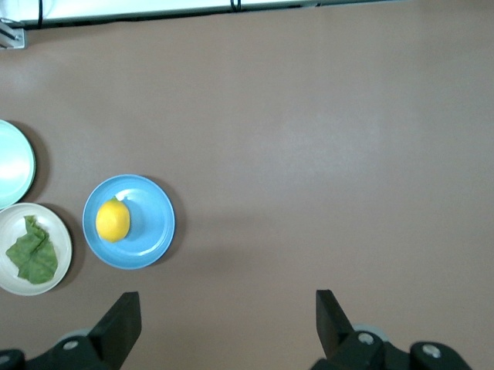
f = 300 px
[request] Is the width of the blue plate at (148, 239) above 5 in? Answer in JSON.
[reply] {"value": true}
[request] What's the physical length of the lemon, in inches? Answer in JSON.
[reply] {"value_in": 3.4}
